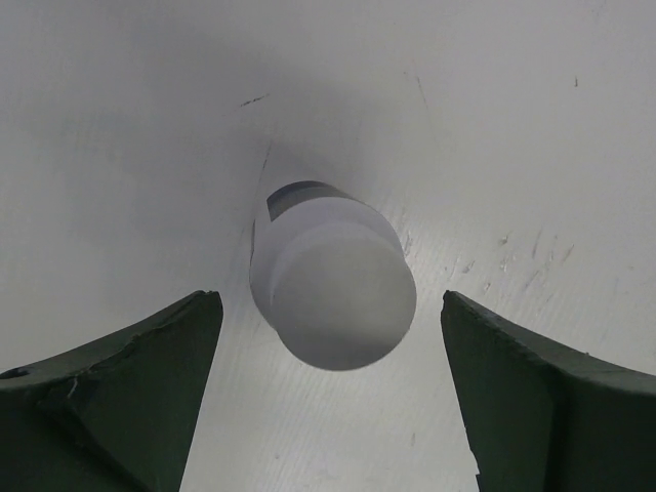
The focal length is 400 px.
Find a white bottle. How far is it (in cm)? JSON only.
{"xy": [333, 287], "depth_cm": 10.3}
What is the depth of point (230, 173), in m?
0.17
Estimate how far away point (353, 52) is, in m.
0.17
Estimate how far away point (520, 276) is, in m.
0.21
